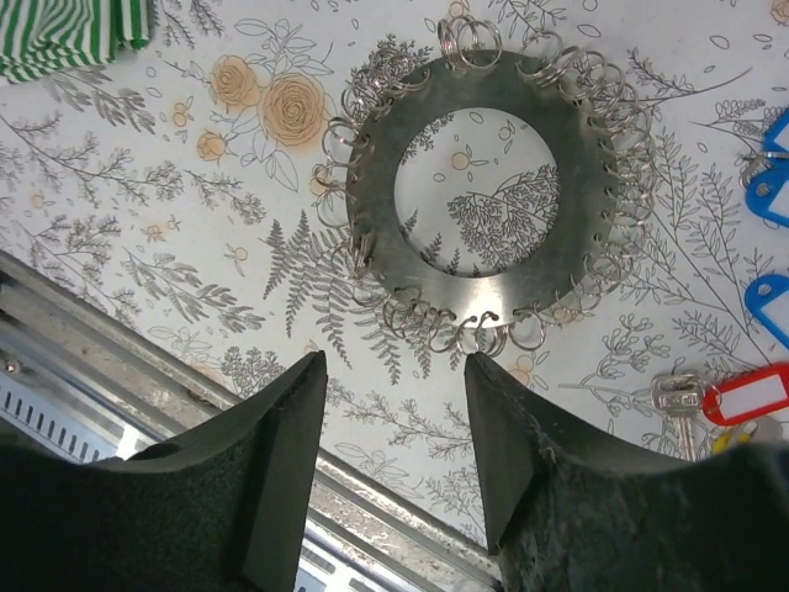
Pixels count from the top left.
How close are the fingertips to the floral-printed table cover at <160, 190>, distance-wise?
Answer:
~23.0 cm
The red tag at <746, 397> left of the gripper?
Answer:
No
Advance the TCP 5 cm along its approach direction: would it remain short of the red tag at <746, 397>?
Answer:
No
